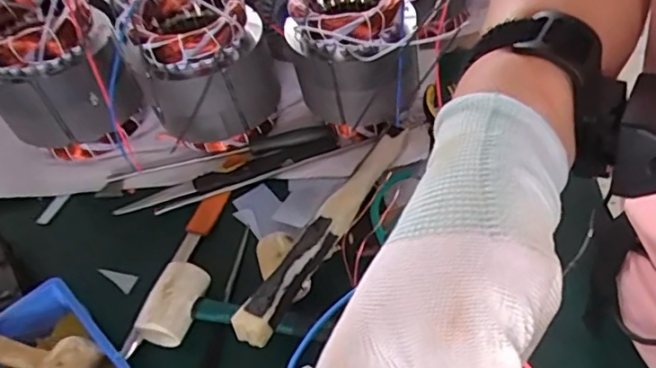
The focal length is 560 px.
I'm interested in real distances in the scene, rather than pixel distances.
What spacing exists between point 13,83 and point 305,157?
330mm

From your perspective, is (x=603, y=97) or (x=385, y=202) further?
(x=385, y=202)

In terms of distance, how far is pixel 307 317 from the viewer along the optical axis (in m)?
0.591

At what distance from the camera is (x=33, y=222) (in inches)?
29.32

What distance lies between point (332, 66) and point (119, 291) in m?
0.338

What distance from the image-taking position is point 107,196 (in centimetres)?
75.0

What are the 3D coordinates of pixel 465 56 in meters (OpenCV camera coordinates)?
(0.187, -0.173, 0.737)

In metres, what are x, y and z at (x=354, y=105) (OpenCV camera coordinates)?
(0.035, -0.095, 0.682)

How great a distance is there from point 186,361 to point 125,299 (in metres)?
0.116

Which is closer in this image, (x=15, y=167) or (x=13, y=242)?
(x=13, y=242)

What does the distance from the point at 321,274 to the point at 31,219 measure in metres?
0.374

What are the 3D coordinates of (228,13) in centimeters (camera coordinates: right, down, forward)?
(-10.3, -18.7, 64.0)

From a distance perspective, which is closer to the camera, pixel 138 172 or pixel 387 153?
pixel 387 153

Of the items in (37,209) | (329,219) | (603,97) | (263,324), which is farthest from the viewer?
(37,209)

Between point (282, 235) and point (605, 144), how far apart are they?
43.8cm

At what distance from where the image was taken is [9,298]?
0.638 meters

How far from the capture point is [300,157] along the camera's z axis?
72.4cm

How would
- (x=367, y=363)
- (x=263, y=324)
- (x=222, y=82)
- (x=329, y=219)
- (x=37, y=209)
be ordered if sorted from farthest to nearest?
(x=37, y=209)
(x=222, y=82)
(x=329, y=219)
(x=263, y=324)
(x=367, y=363)

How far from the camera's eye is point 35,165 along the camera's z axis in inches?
31.41

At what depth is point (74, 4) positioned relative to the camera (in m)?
0.688

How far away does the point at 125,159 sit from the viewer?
2.566 ft

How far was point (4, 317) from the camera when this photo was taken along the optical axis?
0.604 m
